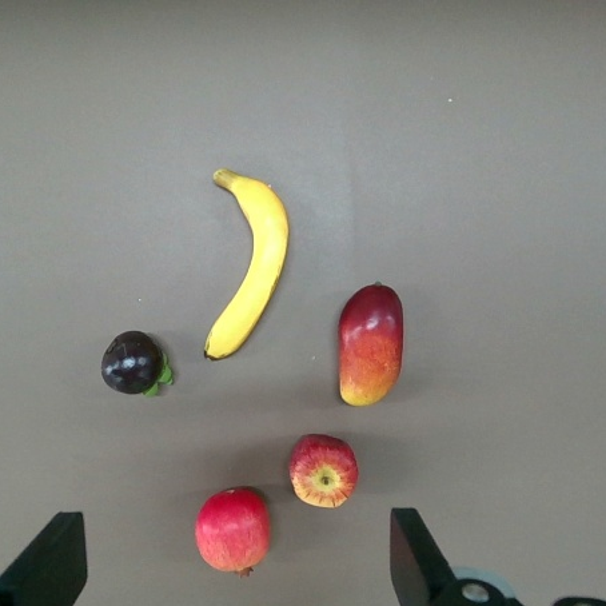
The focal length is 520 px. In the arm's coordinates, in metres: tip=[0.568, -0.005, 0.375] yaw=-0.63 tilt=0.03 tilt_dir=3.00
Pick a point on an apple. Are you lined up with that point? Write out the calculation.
Apple: pixel (325, 467)
Spot straight below the gripper: (272, 348)
Error right in the image ≈ 0.050 m
Error up in the image ≈ -0.106 m
Image right, in the arm's axes = (cos(yaw), sin(yaw)) = (cos(-0.63), sin(-0.63)) = (0.808, -0.589)
Image up, in the arm's axes = (-sin(yaw), cos(yaw)) = (0.589, 0.808)
Move = error right × image right + error up × image up = 0.050 × (0.808, -0.589) + (-0.106) × (0.589, 0.808) = (-0.022, -0.115) m
Target = tip + move = (0.568, -0.005) + (-0.022, -0.115) = (0.546, -0.120) m
Distance to move = √((-0.022)² + (-0.115)²) = 0.117 m
Lined up (within 0.02 m)? 0.117 ≥ 0.02, so no
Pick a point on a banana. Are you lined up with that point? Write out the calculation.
Banana: pixel (262, 207)
Spot straight below the gripper: (272, 348)
Error right in the image ≈ -0.008 m
Error up in the image ≈ 0.143 m
Image right, in the arm's axes = (cos(yaw), sin(yaw)) = (cos(-0.63), sin(-0.63)) = (0.808, -0.589)
Image up, in the arm's axes = (-sin(yaw), cos(yaw)) = (0.589, 0.808)
Move = error right × image right + error up × image up = -0.008 × (0.808, -0.589) + 0.143 × (0.589, 0.808) = (0.078, 0.120) m
Target = tip + move = (0.568, -0.005) + (0.078, 0.120) = (0.646, 0.115) m
Distance to move = √(0.078² + 0.120²) = 0.143 m
Lined up (within 0.02 m)? 0.143 ≥ 0.02, so no
